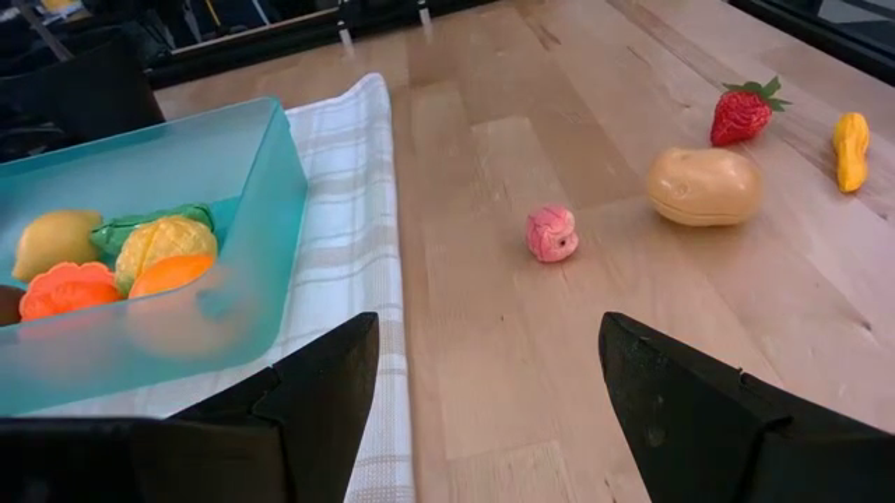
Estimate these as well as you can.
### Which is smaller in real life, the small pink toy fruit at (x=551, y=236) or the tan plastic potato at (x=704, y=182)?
small pink toy fruit

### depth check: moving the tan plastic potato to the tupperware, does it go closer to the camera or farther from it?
farther

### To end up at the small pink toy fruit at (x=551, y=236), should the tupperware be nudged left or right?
right

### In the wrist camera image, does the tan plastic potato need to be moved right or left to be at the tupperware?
left

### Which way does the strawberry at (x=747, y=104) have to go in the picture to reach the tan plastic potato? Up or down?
down

